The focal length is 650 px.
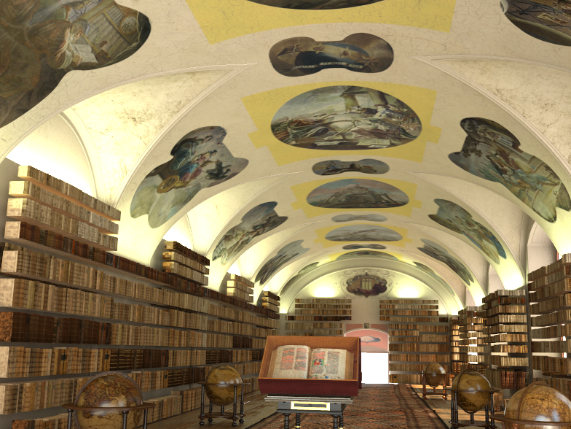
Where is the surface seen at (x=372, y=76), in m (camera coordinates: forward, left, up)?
(13.62, -1.83, 2.89)

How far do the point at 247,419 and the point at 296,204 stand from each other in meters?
9.74

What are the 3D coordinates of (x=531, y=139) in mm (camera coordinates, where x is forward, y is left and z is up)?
(13590, -5170, 1569)

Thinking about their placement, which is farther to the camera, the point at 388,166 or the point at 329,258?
the point at 329,258

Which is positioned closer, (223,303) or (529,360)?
(529,360)

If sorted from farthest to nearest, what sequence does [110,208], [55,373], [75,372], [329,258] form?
[329,258] > [110,208] > [75,372] > [55,373]

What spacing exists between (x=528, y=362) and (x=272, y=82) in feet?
42.3

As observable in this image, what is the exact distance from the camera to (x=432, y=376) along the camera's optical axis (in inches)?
979

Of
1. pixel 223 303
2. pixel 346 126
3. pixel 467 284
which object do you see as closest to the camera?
pixel 346 126

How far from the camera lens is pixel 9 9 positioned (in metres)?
8.85

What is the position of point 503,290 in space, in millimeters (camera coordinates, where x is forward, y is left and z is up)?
(20715, -7040, -2457)

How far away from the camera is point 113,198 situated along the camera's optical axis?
15.0 metres

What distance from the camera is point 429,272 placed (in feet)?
125

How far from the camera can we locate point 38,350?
11139 millimetres

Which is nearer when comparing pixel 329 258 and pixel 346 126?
pixel 346 126

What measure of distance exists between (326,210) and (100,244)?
45.1 ft

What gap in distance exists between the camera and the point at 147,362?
1622 cm

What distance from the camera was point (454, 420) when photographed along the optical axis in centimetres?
1483

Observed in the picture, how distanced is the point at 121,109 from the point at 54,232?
3.04 meters

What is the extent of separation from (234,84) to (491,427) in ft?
30.4

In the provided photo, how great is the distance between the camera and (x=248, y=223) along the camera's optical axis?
23.8 meters

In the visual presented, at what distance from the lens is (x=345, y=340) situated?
8.57 m

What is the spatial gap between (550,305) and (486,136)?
4.08 m
